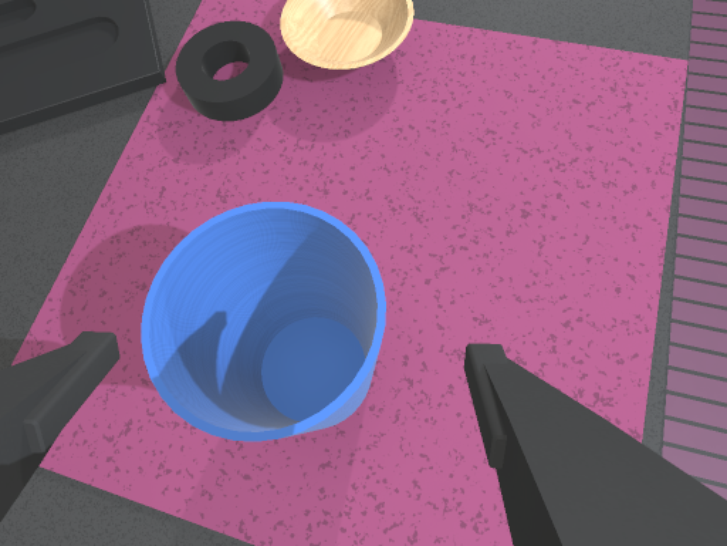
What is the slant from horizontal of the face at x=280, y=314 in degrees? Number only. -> 83
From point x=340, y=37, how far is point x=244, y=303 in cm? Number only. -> 20.7
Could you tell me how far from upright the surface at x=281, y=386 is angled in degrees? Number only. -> 90
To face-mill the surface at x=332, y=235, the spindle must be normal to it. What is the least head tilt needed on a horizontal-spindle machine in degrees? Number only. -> 8
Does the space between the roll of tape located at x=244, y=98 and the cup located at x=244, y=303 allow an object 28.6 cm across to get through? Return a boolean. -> false
